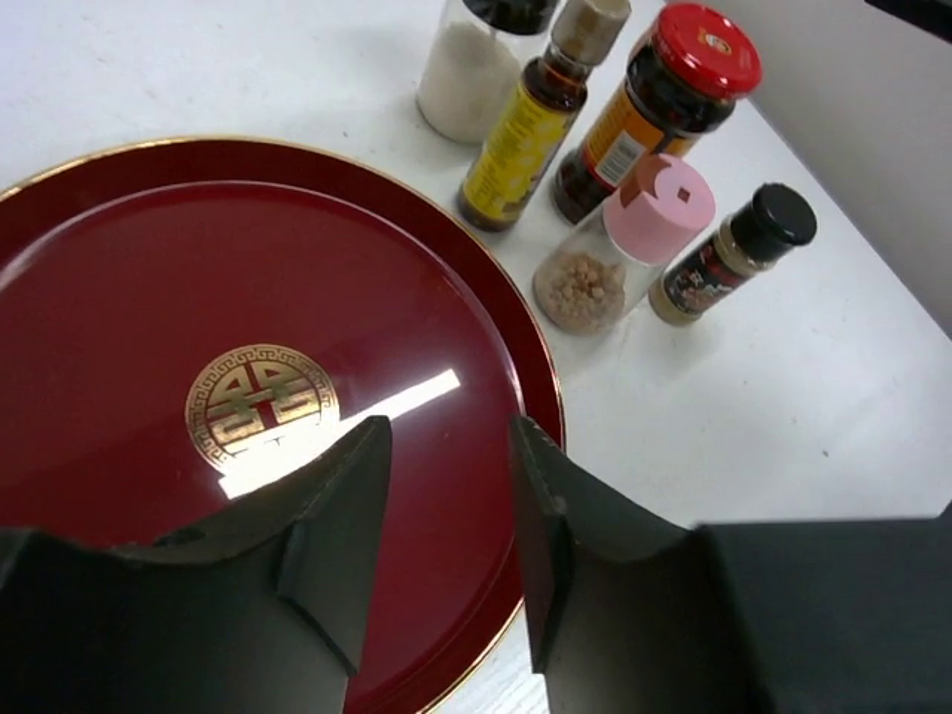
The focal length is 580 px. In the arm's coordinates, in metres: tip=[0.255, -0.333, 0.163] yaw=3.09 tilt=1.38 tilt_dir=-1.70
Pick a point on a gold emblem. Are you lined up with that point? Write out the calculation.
Gold emblem: at (259, 405)
Spot straight below the gripper: (350, 538)
Offset right in the image ≈ -0.050 m
Offset up in the image ≈ 0.059 m
Image right, in the arm's axes = (cos(yaw), sin(yaw)) = (cos(3.09), sin(3.09)) = (-0.999, 0.052)
Image up, in the arm's axes = (-sin(yaw), cos(yaw)) = (-0.052, -0.999)
Move = offset right × image right + offset up × image up = -0.050 × (-0.999, 0.052) + 0.059 × (-0.052, -0.999) = (0.047, -0.062) m
Target = tip + move = (0.255, -0.333) + (0.047, -0.062) = (0.302, -0.395) m
Length of the move = √(0.047² + (-0.062)²) = 0.078 m
Lined up (within 0.02 m)? 0.078 ≥ 0.02, so no
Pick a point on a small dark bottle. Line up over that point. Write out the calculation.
Small dark bottle: at (551, 95)
Spot straight below the gripper: (350, 538)
Offset right in the image ≈ 0.063 m
Offset up in the image ≈ 0.199 m
Image right, in the arm's axes = (cos(yaw), sin(yaw)) = (cos(3.09), sin(3.09)) = (-0.999, 0.052)
Image up, in the arm's axes = (-sin(yaw), cos(yaw)) = (-0.052, -0.999)
Move = offset right × image right + offset up × image up = 0.063 × (-0.999, 0.052) + 0.199 × (-0.052, -0.999) = (-0.073, -0.196) m
Target = tip + move = (0.255, -0.333) + (-0.073, -0.196) = (0.182, -0.529) m
Length of the move = √((-0.073)² + (-0.196)²) = 0.209 m
Lined up already (within 0.02 m)? 0.209 ≥ 0.02, so no
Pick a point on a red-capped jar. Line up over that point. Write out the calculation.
Red-capped jar: at (695, 63)
Spot straight below the gripper: (350, 538)
Offset right in the image ≈ 0.131 m
Offset up in the image ≈ 0.216 m
Image right, in the arm's axes = (cos(yaw), sin(yaw)) = (cos(3.09), sin(3.09)) = (-0.999, 0.052)
Image up, in the arm's axes = (-sin(yaw), cos(yaw)) = (-0.052, -0.999)
Move = offset right × image right + offset up × image up = 0.131 × (-0.999, 0.052) + 0.216 × (-0.052, -0.999) = (-0.142, -0.209) m
Target = tip + move = (0.255, -0.333) + (-0.142, -0.209) = (0.113, -0.542) m
Length of the move = √((-0.142)² + (-0.209)²) = 0.253 m
Lined up already (within 0.02 m)? 0.253 ≥ 0.02, so no
